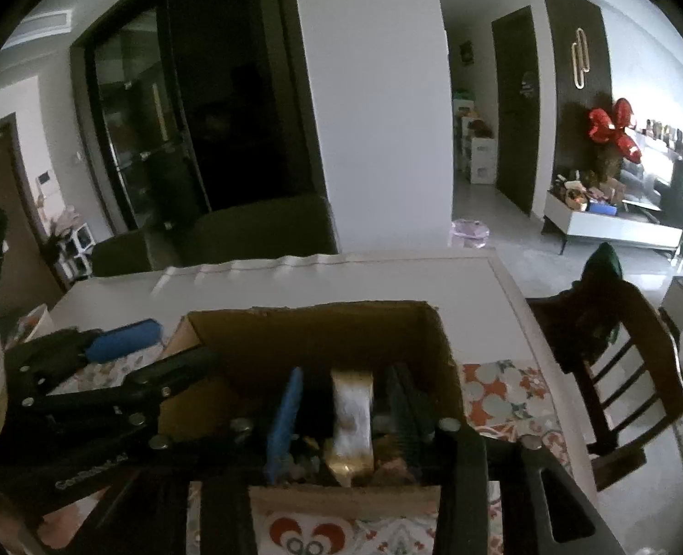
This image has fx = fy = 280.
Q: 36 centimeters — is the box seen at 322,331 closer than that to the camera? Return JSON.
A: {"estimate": true}
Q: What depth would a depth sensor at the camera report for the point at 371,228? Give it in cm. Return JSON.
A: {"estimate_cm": 140.4}
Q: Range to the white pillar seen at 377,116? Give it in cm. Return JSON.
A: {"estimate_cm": 107.5}
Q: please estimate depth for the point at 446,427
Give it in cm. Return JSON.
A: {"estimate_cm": 7.1}
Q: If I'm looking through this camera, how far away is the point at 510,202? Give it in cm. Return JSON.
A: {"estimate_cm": 257.5}
